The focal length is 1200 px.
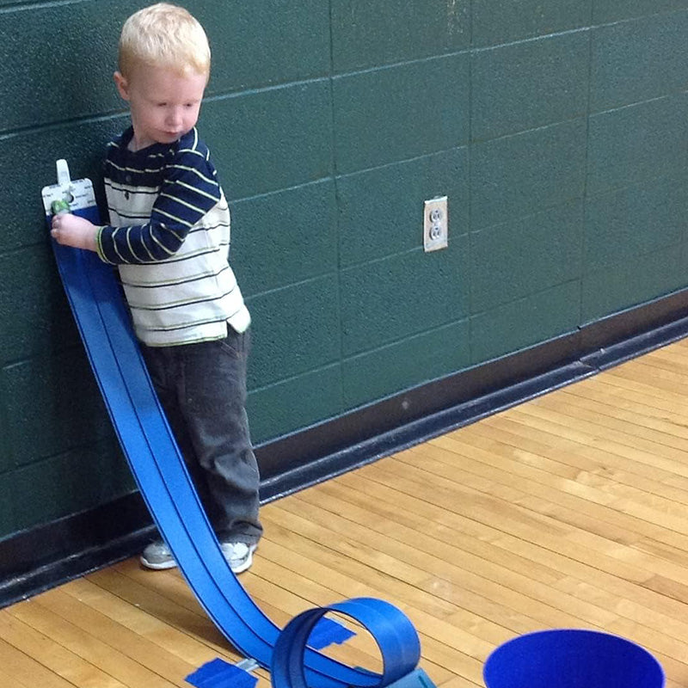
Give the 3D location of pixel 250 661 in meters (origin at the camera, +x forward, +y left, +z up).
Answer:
(2.23, 0.17, -0.59)

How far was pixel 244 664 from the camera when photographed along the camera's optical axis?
7.29 feet

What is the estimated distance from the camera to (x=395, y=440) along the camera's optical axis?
124 inches

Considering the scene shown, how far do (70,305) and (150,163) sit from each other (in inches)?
13.4

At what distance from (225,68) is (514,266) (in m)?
1.15

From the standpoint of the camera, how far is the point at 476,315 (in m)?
3.33

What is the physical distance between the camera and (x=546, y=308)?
352cm

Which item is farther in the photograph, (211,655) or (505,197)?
(505,197)

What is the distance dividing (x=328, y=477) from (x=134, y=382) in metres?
0.69

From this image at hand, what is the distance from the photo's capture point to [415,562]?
2.56m

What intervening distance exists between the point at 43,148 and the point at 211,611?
0.96 m

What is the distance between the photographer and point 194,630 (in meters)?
2.35

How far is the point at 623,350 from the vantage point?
146 inches

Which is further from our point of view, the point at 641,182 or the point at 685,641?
the point at 641,182

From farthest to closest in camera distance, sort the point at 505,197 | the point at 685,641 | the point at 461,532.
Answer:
1. the point at 505,197
2. the point at 461,532
3. the point at 685,641

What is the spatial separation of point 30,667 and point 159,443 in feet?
1.65

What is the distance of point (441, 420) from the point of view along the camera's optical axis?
3258 mm

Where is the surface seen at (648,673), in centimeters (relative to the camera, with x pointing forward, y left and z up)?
(161, -41, -44)

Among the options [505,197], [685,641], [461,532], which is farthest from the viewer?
[505,197]

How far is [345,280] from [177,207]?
2.50 feet

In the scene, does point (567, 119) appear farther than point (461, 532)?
Yes

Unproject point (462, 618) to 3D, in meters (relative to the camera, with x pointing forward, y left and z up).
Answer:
(2.35, -0.23, -0.54)

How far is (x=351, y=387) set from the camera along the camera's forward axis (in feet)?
10.1
